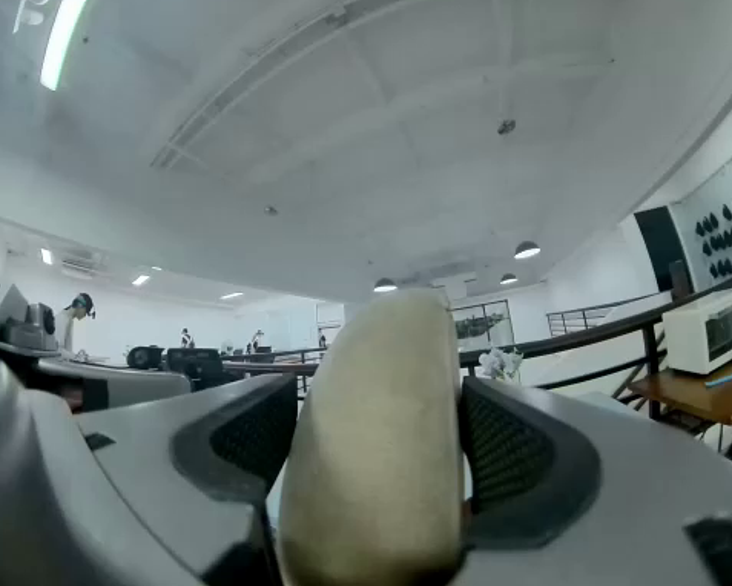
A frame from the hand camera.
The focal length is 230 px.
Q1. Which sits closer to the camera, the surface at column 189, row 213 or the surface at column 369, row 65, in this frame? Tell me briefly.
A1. Looks like the surface at column 369, row 65.

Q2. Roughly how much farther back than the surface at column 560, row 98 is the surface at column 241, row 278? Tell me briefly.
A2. It's 6.3 feet deeper.

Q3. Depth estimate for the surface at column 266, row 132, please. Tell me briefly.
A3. I'd say 7.3 feet.

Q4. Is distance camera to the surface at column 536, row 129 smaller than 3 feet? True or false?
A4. false

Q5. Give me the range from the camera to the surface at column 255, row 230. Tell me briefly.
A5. About 11.6 feet from the camera.

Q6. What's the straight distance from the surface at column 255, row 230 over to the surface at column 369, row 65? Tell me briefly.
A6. About 9.5 feet.

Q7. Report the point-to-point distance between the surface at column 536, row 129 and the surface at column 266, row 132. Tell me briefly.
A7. It comes to 11.3 feet.

